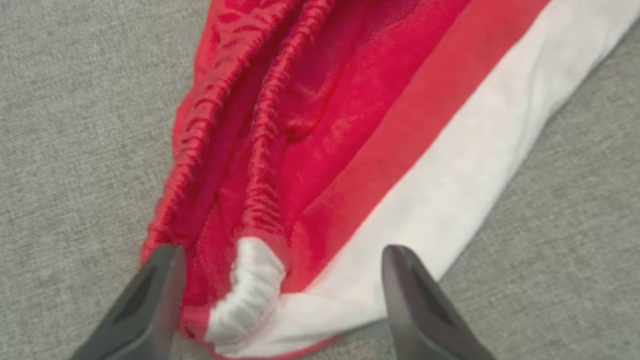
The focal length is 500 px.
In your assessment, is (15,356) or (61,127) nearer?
(15,356)

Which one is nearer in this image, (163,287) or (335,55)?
(163,287)

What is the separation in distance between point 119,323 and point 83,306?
4.9 centimetres

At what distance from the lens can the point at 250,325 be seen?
0.103m

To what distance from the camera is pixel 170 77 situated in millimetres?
151

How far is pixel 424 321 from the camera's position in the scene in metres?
0.082

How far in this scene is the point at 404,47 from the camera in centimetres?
14.7

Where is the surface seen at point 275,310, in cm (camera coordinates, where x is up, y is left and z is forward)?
(-2.9, 1.0, 10.9)

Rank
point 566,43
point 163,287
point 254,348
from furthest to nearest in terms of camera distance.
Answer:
point 566,43 > point 254,348 > point 163,287

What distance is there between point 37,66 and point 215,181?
0.262 feet

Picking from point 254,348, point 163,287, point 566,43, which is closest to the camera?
point 163,287

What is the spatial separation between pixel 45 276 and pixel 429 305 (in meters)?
0.097

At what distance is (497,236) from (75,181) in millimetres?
116

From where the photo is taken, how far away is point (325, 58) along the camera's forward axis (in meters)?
0.141

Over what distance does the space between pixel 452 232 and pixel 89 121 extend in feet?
0.351

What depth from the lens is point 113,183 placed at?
133 millimetres

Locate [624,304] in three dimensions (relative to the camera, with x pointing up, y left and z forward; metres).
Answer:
(-0.031, -0.076, 0.126)

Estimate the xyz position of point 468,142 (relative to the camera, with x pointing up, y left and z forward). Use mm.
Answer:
(9, -36, 125)

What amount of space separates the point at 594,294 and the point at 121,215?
0.124 m

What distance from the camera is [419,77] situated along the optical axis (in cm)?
12.6

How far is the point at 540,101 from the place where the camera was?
0.433 feet

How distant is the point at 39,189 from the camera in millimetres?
132
